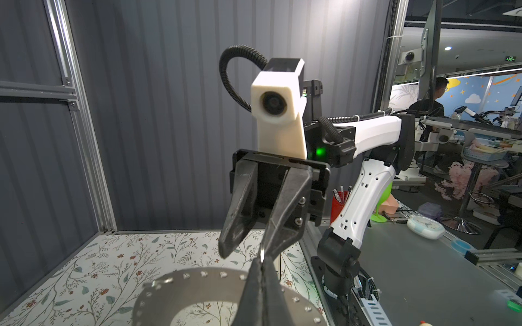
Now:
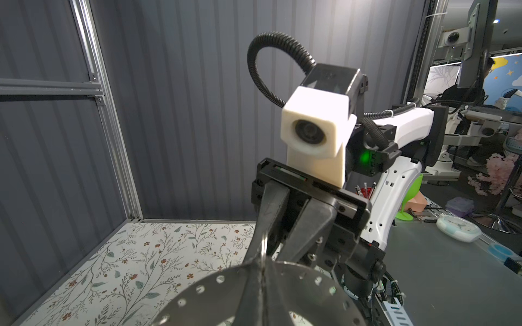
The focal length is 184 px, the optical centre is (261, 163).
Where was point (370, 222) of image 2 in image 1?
[346, 221]
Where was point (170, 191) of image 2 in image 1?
[148, 201]
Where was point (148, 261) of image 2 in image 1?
[122, 274]
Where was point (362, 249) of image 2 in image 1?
[337, 244]
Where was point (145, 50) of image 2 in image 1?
[125, 57]
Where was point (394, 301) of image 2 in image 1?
[371, 298]
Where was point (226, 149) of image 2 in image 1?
[207, 156]
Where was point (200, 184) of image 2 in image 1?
[180, 192]
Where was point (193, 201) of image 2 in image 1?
[173, 210]
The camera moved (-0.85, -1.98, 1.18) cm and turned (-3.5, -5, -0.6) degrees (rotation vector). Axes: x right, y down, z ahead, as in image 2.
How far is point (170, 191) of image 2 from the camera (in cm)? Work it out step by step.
Same point in image 1: (148, 201)
Lens distortion: small
Without the rotation = (148, 201) rotated by (3.5, 5, 0.6) degrees = (170, 187)
Parallax in y = 187 - 191 = -4 px, too small to triangulate
Depth ≈ 73.6 cm
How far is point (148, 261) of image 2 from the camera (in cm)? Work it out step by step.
Same point in image 1: (122, 274)
Lens distortion: small, but non-square pixels can throw off triangulation
Depth ≈ 53.4 cm
